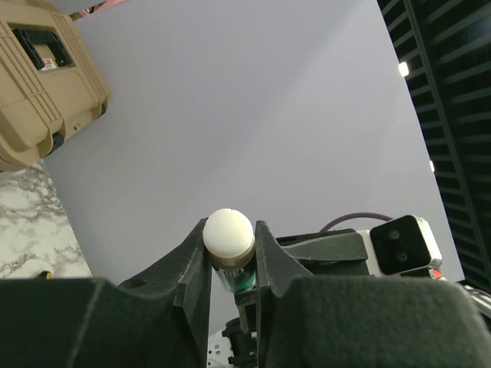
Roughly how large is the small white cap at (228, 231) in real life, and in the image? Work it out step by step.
Physical size ≈ 2.1 cm
Opposite edges: (228, 208), (228, 263)
Size in the image = 263 - 208 = 55 px
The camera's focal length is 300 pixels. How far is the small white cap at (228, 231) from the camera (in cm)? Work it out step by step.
Depth = focal length * physical size / size in the image = 300 * 2.1 / 55 = 11.5 cm
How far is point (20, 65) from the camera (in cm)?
44.7
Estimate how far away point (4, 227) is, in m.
0.58
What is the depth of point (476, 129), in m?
2.17
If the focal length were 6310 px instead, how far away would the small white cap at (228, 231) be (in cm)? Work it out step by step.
Depth = focal length * physical size / size in the image = 6310 * 2.1 / 55 = 240.9 cm
